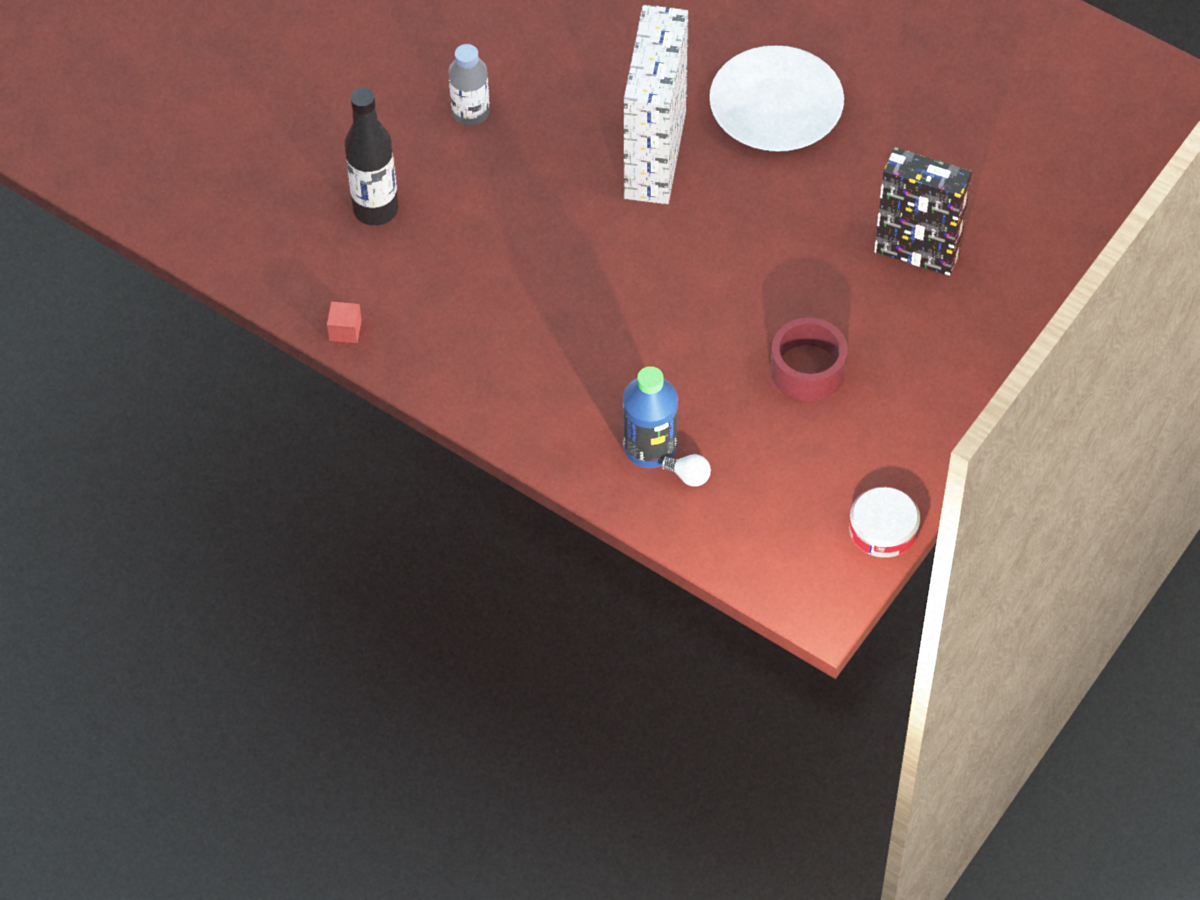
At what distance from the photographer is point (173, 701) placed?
4.65m

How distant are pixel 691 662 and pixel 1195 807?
764 millimetres

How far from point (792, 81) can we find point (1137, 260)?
35.94 inches

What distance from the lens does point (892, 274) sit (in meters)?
4.05

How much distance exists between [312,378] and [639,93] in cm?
116.7

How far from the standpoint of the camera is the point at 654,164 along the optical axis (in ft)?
13.29

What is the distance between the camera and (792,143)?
4.15 m

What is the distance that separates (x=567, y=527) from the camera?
4800 millimetres

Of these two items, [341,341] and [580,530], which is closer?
[341,341]

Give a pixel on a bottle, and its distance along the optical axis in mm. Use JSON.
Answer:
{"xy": [650, 419], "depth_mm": 3811}

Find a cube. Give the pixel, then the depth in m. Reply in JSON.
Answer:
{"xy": [344, 322], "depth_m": 3.980}

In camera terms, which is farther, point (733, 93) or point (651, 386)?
point (733, 93)

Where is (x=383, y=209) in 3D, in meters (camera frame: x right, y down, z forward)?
(-0.282, -0.313, 4.081)

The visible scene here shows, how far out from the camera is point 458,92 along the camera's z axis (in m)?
4.14

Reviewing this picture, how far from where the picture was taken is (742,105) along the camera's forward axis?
13.782ft

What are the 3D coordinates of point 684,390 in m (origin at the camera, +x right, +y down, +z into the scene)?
(0.107, -0.075, 3.963)

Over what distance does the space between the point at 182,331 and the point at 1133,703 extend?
63.09 inches

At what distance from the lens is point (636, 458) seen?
12.770 feet
